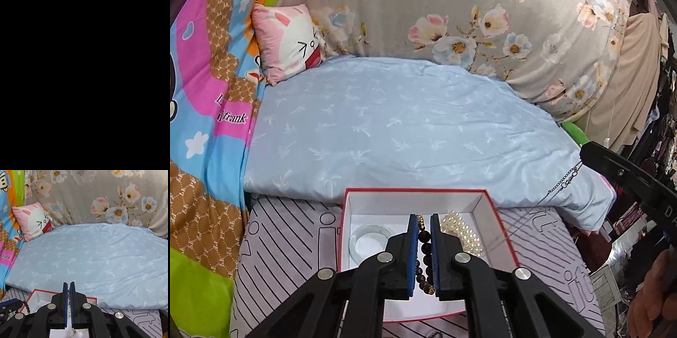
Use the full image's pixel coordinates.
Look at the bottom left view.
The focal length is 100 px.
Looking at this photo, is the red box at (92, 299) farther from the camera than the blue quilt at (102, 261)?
No
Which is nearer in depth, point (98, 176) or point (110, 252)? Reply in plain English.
That's point (110, 252).
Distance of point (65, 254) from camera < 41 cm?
No
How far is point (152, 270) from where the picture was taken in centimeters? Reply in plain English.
Approximately 43.8 cm.
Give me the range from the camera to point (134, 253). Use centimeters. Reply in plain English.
Roughly 57.9 cm.
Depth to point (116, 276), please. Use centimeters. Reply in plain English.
It's roughly 42.1 cm from the lens.
